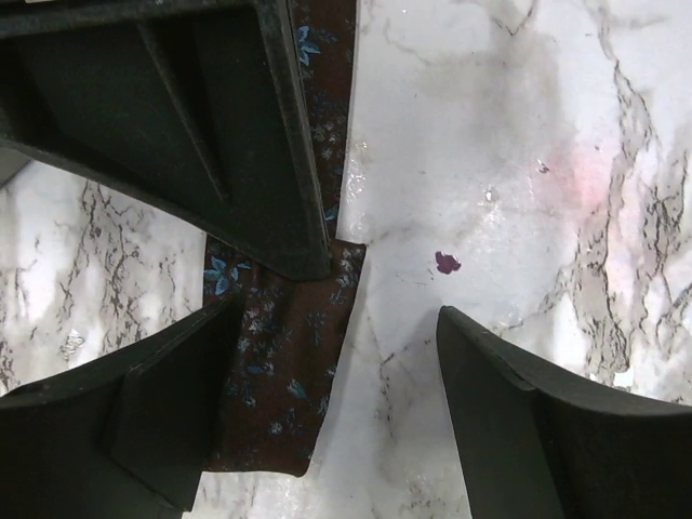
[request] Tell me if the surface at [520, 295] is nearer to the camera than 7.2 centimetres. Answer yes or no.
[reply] no
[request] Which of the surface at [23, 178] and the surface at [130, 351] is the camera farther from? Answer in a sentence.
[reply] The surface at [23, 178] is further.
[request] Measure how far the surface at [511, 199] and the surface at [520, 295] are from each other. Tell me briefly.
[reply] Roughly 3.5 centimetres in a straight line.
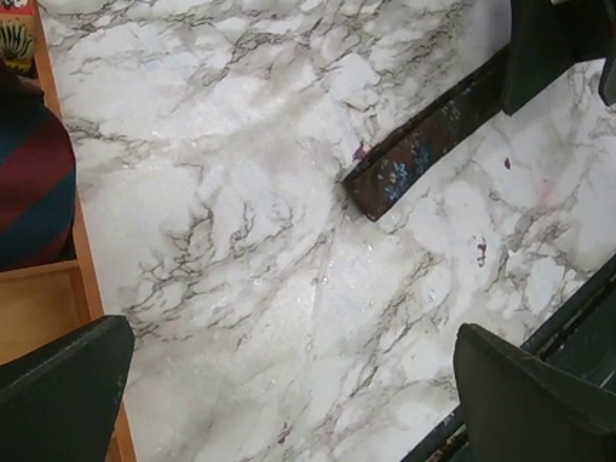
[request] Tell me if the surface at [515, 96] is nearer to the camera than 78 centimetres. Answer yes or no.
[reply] yes
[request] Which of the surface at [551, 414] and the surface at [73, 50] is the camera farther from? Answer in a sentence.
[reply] The surface at [73, 50] is further.
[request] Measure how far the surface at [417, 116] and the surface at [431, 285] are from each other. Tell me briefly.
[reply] Roughly 12.7 centimetres in a straight line.
